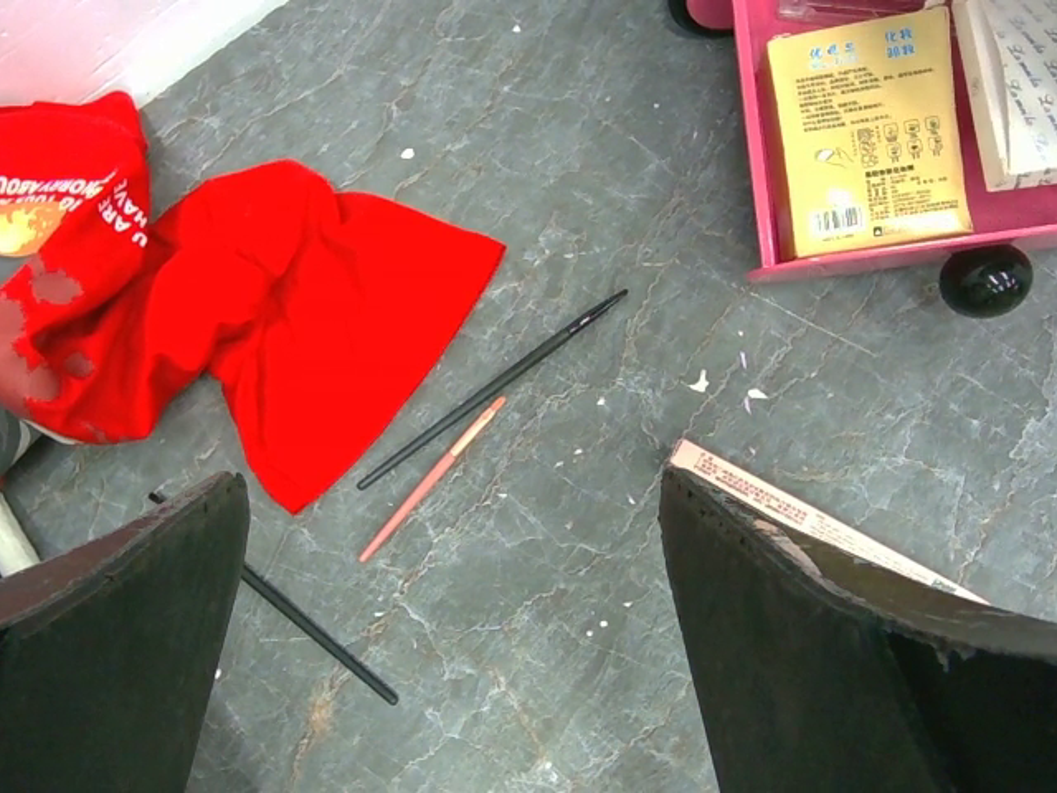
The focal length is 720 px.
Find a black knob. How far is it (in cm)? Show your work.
Pixel: (985, 278)
Opposite edges: (985, 246), (985, 318)
Apparent span = 318 - 246 = 72 px
Real span ~ 2.8 cm
Depth = focal length * real span / apparent span = 720 * 2.8 / 72 = 28.0 cm
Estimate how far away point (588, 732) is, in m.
0.30
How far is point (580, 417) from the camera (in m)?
0.34
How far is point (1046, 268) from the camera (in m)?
0.32
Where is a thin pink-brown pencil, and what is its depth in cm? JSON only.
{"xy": [435, 479], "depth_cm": 34.3}
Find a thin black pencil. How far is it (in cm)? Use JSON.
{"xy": [492, 389], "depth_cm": 34.9}
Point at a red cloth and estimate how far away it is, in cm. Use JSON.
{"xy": [245, 314], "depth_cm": 34.4}
